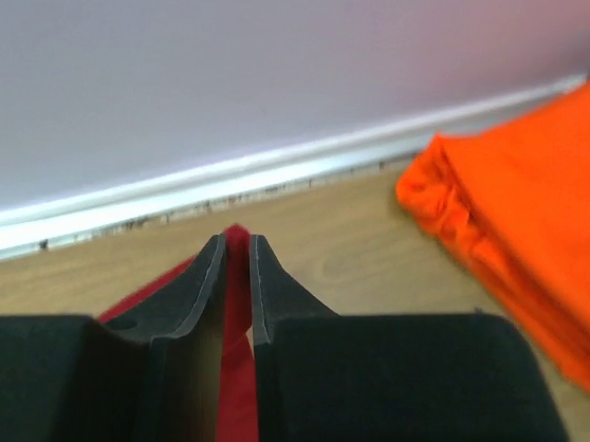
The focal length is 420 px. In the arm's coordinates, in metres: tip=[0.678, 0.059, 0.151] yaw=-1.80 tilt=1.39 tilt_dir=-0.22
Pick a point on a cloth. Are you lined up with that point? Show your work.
Cloth: at (501, 194)
Where the gripper would land if lowered straight down: (253, 321)
Error right in the picture ≈ 0.153 m
Error up in the picture ≈ 0.063 m
Picture right, in the arm's axes = (cos(yaw), sin(yaw)) = (cos(-1.80), sin(-1.80)) = (-0.227, -0.974)
Picture up, in the arm's axes = (-sin(yaw), cos(yaw)) = (0.974, -0.227)
Move = error right × picture right + error up × picture up = 0.153 × (-0.227, -0.974) + 0.063 × (0.974, -0.227) = (0.027, -0.163) m
New position = tip + move = (0.678, 0.059) + (0.027, -0.163) = (0.705, -0.104) m
Distance to move = √(0.027² + (-0.163)²) = 0.165 m
Lined up (within 0.02 m)? 0.165 ≥ 0.02, so no
